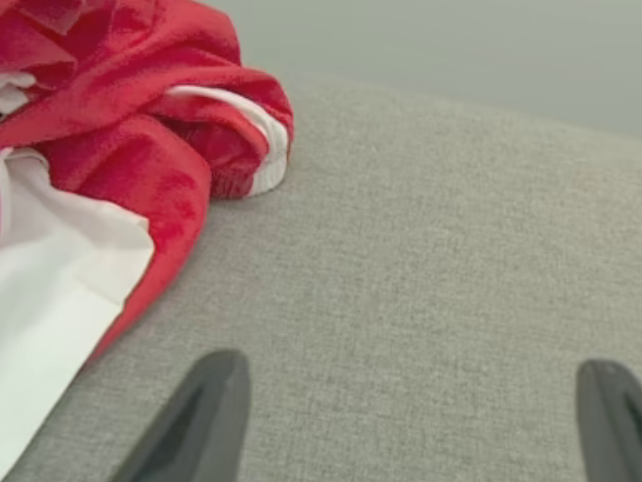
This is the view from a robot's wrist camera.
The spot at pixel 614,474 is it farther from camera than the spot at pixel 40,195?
nope
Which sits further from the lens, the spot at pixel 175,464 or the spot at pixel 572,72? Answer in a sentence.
Depth comparison of the spot at pixel 572,72 and the spot at pixel 175,464: the farther is the spot at pixel 572,72.
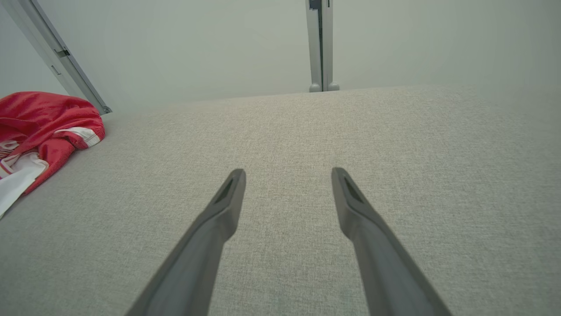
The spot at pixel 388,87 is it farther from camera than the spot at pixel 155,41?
nope
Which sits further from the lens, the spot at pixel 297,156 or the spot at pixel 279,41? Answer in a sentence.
Depth comparison of the spot at pixel 279,41 and the spot at pixel 297,156: the farther is the spot at pixel 279,41.
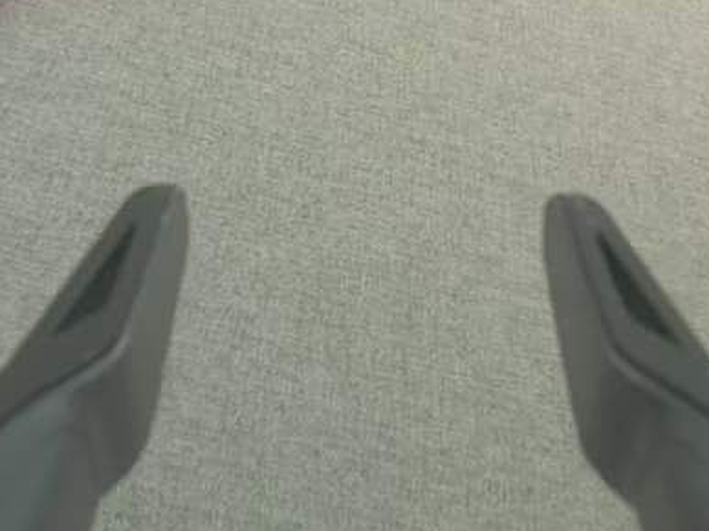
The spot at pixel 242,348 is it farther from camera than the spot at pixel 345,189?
nope
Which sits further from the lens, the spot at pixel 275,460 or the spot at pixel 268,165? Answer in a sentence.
Depth comparison of the spot at pixel 268,165 and the spot at pixel 275,460: the farther is the spot at pixel 268,165.
